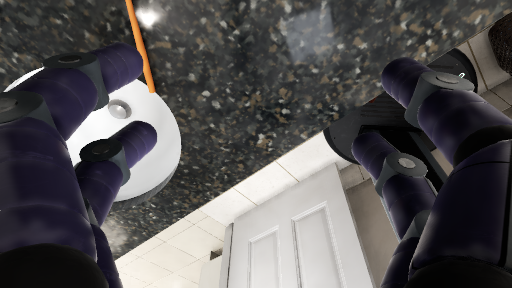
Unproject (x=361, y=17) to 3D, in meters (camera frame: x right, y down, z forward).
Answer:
(0.137, -0.165, 0.363)

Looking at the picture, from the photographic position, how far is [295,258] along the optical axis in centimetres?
140.2

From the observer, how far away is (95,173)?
12.2cm

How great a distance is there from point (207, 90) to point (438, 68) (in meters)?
0.94

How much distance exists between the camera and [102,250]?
96 mm

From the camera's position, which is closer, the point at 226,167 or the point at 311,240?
the point at 226,167

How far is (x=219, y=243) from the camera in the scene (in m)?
2.20

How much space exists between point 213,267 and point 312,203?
1047 mm

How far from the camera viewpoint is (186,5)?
0.36m

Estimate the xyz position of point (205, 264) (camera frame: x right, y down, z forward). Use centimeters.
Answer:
(-40.0, 95.4, 220.2)

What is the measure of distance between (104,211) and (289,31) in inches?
13.11

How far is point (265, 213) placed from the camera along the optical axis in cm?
177.1

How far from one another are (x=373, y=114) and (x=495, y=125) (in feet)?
3.67

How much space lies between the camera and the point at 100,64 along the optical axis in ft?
0.38

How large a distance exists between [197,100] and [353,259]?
3.483 ft

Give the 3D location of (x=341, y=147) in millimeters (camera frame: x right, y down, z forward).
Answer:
(378, 15, 1229)

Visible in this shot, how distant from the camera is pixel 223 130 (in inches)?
18.89

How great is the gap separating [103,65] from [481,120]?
0.14 meters

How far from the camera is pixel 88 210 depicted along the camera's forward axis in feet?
0.34

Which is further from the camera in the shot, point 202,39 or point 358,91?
point 358,91

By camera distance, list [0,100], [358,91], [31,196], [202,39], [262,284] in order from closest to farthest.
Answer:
1. [31,196]
2. [0,100]
3. [202,39]
4. [358,91]
5. [262,284]

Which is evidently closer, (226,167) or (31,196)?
(31,196)

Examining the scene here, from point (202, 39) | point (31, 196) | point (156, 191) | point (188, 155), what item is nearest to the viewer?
point (31, 196)
